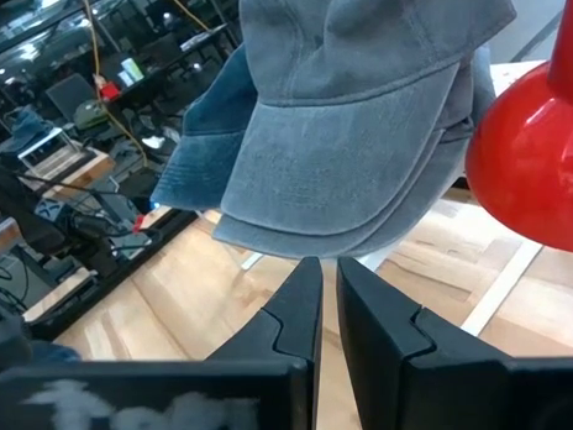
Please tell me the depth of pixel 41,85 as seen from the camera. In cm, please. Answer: about 454.7 cm
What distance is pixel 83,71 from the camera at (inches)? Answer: about 184.9 in
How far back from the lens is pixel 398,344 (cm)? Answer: about 6.2 cm
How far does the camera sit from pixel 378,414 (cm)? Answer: about 7.3 cm
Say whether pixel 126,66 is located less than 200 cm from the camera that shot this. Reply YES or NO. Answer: NO
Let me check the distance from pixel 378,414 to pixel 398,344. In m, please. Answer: about 0.020 m
